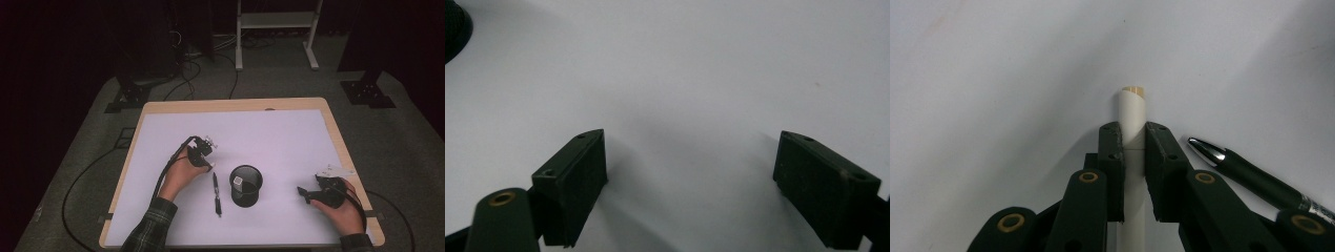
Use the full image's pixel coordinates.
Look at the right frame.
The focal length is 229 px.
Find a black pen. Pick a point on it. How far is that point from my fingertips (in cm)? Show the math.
Where the fingertips would meet: at (1132, 141), depth ≈ 11.4 cm
Black pen: at (1257, 178), depth ≈ 10.0 cm
Ahead = object depth - fingertip depth = 10.0 - 11.4 = -1.4 cm
Right of the fingertips ≈ 5.5 cm
Down from the fingertips ≈ 1.5 cm
Straight-line distance = √(ahead² + right² + down²) = √((-1.4)² + 5.5² + 1.5²) = 5.9 cm
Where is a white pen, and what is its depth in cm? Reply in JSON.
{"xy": [1133, 126], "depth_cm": 9.2}
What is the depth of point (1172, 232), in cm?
10.1
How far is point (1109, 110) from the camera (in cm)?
10.9
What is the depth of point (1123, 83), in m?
0.114
